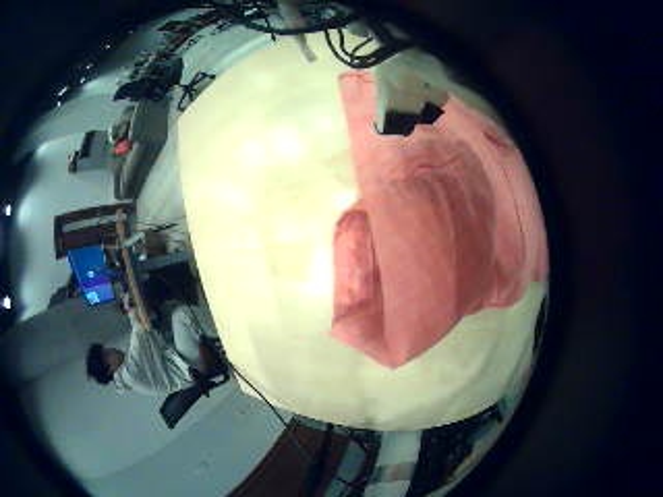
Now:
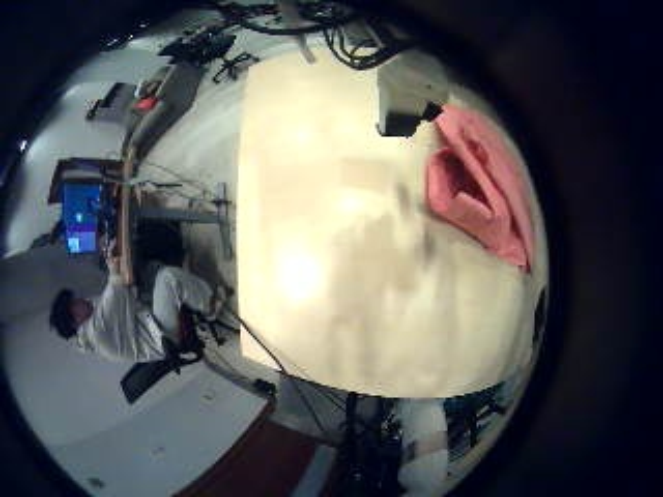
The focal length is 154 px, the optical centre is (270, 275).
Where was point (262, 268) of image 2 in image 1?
[234, 336]
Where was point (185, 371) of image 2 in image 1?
[216, 393]
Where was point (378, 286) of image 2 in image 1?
[320, 358]
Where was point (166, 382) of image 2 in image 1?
[200, 404]
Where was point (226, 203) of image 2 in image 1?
hidden
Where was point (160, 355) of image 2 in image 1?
[190, 383]
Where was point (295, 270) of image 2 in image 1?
[255, 340]
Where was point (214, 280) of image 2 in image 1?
hidden
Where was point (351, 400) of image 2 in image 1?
[330, 427]
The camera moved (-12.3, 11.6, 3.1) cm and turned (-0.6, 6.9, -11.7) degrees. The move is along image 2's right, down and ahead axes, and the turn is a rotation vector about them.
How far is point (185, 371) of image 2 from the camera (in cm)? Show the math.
Match in image 1: (216, 393)
Lens distortion: too large to triangulate
Depth by eye: about 150.7 cm
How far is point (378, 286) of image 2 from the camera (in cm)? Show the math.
Match in image 1: (320, 358)
Lens distortion: too large to triangulate
Depth by eye: about 18.3 cm
